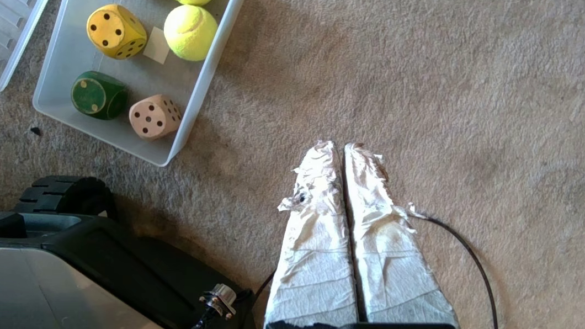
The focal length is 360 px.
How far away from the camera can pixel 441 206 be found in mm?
528

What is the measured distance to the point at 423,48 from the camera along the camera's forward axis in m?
0.485

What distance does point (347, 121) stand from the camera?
51.3 cm

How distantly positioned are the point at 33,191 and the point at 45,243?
19.4 cm

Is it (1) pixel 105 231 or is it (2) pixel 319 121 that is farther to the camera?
(2) pixel 319 121

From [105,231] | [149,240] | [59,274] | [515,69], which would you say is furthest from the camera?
[149,240]

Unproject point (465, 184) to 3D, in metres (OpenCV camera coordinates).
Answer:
(0.258, 0.030, 0.519)

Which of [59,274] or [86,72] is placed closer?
[59,274]

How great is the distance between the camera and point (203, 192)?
55.0cm

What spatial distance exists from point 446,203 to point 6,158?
2.199 feet

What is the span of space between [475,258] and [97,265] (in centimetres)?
50.4

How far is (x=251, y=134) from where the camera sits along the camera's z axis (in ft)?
1.730

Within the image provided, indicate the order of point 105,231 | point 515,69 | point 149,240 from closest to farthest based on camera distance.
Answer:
point 105,231, point 515,69, point 149,240

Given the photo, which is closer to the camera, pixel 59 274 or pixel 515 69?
pixel 59 274

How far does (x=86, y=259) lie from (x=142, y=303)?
0.201ft

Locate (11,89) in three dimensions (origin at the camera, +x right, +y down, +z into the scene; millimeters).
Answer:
(-408, -109, 540)

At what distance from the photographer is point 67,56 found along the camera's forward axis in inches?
18.53

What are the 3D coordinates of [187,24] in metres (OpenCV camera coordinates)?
(-0.125, -0.168, 0.441)

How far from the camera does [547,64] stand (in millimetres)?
478

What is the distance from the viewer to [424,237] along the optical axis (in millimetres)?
542

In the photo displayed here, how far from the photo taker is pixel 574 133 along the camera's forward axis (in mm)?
498

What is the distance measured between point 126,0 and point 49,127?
222 millimetres

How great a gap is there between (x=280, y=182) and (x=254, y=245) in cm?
11.1
